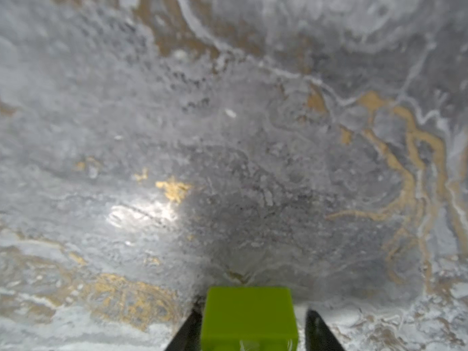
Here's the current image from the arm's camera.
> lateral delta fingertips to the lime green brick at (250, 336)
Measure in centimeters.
Left: 0.2 centimetres.
